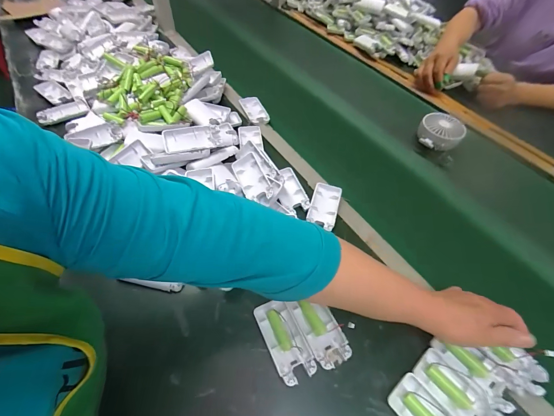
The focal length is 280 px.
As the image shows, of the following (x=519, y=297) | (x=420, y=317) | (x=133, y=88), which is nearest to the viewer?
(x=420, y=317)

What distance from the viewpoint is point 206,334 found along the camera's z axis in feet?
1.208

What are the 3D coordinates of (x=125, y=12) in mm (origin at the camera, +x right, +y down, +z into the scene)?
(-484, -625, 864)

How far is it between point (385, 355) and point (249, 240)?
0.818ft

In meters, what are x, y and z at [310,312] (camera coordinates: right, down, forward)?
(0.044, 0.136, 0.377)

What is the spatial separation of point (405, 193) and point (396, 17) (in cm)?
58.2

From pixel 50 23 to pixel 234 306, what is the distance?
3.438 feet

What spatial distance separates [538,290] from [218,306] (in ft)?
1.708

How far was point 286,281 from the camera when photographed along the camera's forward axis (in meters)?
0.280

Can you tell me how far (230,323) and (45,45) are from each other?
3.037 feet

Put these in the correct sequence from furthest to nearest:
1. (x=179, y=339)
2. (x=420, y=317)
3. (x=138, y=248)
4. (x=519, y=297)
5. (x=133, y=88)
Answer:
1. (x=133, y=88)
2. (x=519, y=297)
3. (x=179, y=339)
4. (x=420, y=317)
5. (x=138, y=248)

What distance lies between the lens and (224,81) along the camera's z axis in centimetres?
69.9

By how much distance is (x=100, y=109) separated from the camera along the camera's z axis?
1.844ft

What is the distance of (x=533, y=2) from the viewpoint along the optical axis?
79.5 cm

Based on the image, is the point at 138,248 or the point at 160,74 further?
the point at 160,74

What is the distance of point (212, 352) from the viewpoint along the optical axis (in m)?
0.357

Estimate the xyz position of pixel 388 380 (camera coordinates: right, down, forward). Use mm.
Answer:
(134, 206, 348)

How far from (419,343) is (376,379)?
72 millimetres

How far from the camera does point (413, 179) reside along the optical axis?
1.904 ft

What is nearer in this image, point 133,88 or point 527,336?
point 527,336

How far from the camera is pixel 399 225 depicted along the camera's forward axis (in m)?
0.607

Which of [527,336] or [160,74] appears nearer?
[527,336]

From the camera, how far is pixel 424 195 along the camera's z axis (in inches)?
22.58
